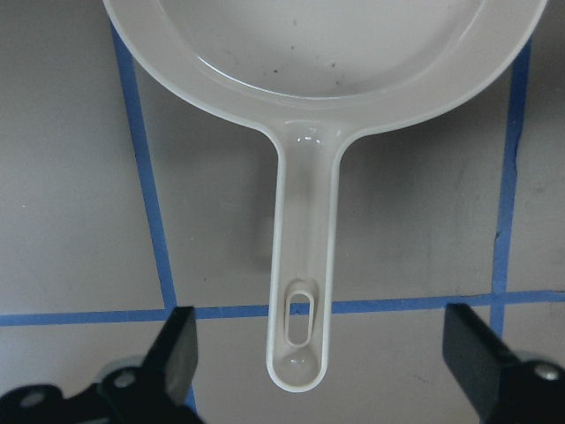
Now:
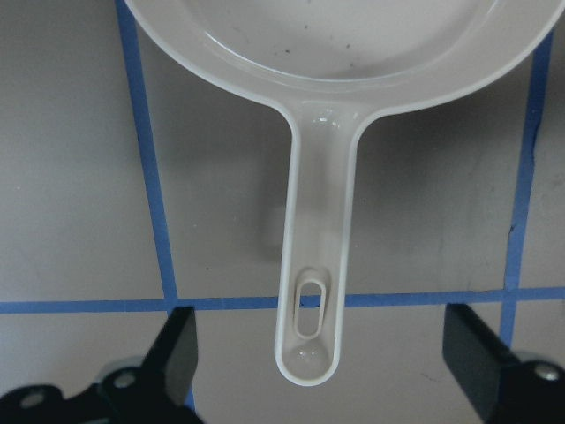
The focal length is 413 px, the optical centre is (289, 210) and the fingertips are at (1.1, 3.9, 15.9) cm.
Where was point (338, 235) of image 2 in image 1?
[324, 248]
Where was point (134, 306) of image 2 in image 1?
[136, 316]
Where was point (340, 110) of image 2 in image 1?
[323, 129]
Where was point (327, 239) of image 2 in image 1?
[314, 252]
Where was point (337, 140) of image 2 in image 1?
[321, 158]
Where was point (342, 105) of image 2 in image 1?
[326, 124]
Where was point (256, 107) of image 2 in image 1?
[244, 127]
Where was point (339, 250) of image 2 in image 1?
[325, 262]
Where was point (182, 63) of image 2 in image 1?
[173, 91]
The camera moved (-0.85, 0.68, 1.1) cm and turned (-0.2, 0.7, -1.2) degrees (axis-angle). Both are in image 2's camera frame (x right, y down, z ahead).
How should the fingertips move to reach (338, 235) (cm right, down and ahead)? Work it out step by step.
In image 1: (324, 248)
Lens distortion: small
Corrected for the turn = (324, 248) rotated by (0.2, -0.7, 1.2) degrees = (318, 247)
Parallax in x = 318 − 338 = -20 px
Pixels from centre = 318 − 289 = 29 px
Depth = (focal length × move right − pixels from centre × move ahead) / parallax = (413 × (-0.85) − 29 × 1.1) / (-20) = (-351.05 − 31.9) / (-20) = -382.95 / (-20) = 19.1 cm
Right of the camera = (x − centre x) × depth / focal length = (338 − 289) × 19.1 / 413 = 2.3 cm
Down from the camera = (y − centre y) × depth / focal length = (235 − 210) × 19.1 / 413 = 1.2 cm
From the fingertips = (right, down, depth) − fingertips = (2.3, 1.2, 19.1) − (1.1, 3.9, 15.9) = (1.2, -2.7, 3.2) cm
Is that point where the fingertips would close? no
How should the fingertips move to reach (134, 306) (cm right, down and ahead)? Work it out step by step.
In image 1: (136, 316)
Lens distortion: small
Corrected for the turn = (136, 316) rotated by (0.2, -0.7, 1.2) degrees = (128, 312)
Parallax in x = 128 − 134 = -6 px, too small to triangulate
Depth by eye ≈ 29.8 cm
Right of the camera = (x − centre x) × depth / focal length = (134 − 289) × 29.8 / 413 = -11.2 cm
Down from the camera = (y − centre y) × depth / focal length = (306 − 210) × 29.8 / 413 = 6.9 cm
From the fingertips = (right, down, depth) − fingertips = (-11.2, 6.9, 29.8) − (1.1, 3.9, 15.9) = (-12.3, 3.0, 13.9) cm
Is that point where the fingertips would close? no
